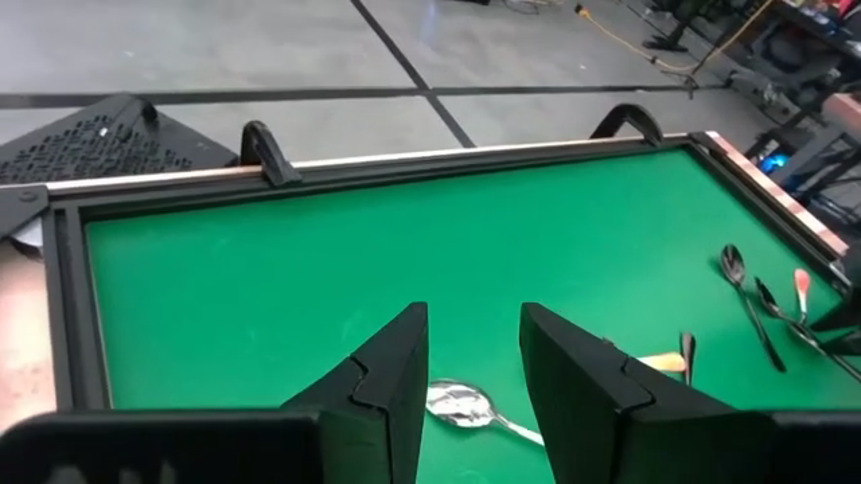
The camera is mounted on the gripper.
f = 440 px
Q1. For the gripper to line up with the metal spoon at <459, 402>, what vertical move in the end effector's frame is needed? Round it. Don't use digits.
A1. Down six inches

